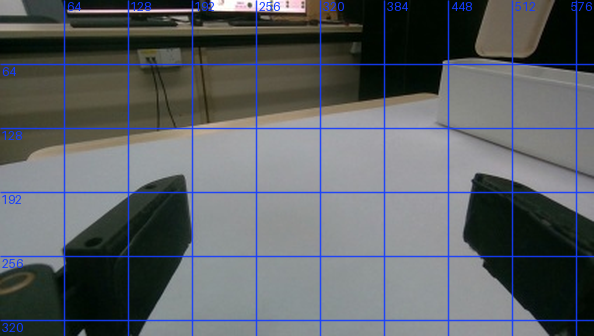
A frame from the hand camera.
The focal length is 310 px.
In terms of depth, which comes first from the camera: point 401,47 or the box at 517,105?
the box at 517,105
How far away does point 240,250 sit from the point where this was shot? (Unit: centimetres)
23.2 cm
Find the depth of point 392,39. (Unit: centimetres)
134.0 cm
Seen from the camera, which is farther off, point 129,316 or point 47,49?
point 47,49
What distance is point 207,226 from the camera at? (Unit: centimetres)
25.5 cm
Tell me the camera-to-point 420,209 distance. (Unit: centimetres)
28.2 cm
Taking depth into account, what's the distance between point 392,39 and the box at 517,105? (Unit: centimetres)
109.5 cm
